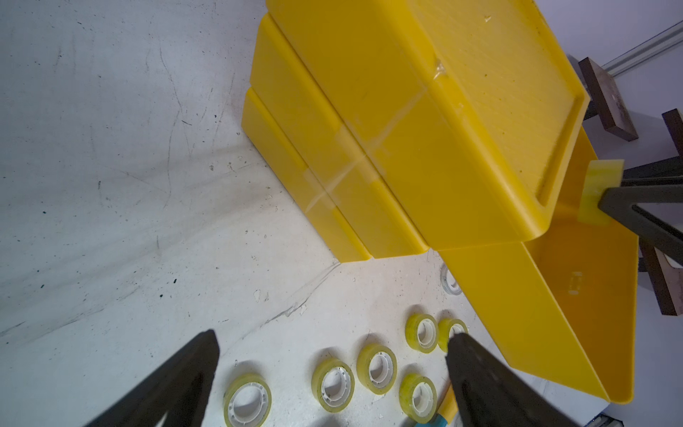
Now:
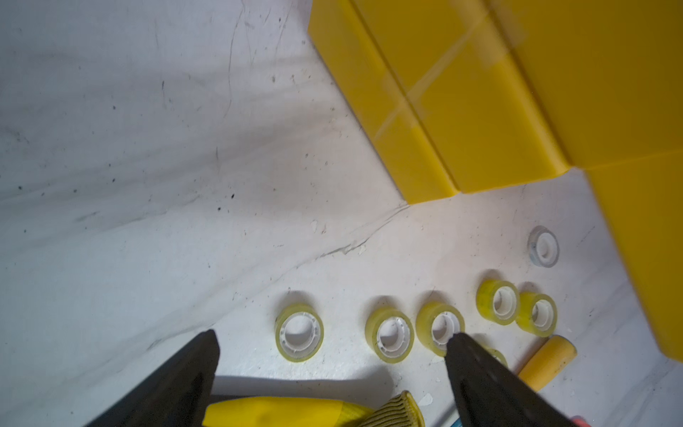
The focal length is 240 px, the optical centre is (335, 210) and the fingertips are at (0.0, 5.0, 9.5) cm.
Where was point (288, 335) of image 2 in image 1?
[237, 408]
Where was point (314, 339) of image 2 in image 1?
[263, 407]
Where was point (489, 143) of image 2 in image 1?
[382, 228]
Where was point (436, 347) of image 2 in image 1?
[375, 386]
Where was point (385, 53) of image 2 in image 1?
[304, 157]
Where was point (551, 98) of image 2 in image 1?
[408, 207]
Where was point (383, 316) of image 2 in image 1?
[326, 369]
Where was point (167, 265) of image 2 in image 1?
[104, 364]
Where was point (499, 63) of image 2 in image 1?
[375, 182]
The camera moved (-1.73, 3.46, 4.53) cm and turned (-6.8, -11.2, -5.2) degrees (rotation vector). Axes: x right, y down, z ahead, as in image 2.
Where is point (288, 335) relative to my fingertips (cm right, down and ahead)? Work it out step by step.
Same point in image 1: (237, 408)
Lens distortion: small, but non-square pixels can throw off triangulation
Estimated depth ≈ 22.1 cm
Right of the camera ≈ -4.3 cm
Down from the camera ≈ 10.7 cm
Offset = (right, down, depth) - fingertips = (-4.3, 10.7, 22.1) - (0.0, 5.0, 9.5) = (-4.3, 5.7, 12.6) cm
Is that point where the fingertips would close? no
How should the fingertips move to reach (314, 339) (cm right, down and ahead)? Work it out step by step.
Same point in image 1: (263, 407)
Lens distortion: small, but non-square pixels can throw off triangulation
Estimated depth ≈ 21.7 cm
Right of the camera ≈ -1.9 cm
Down from the camera ≈ 10.9 cm
Offset = (right, down, depth) - fingertips = (-1.9, 10.9, 21.7) - (0.0, 5.0, 9.5) = (-1.9, 5.9, 12.2) cm
Is that point where the fingertips would close? no
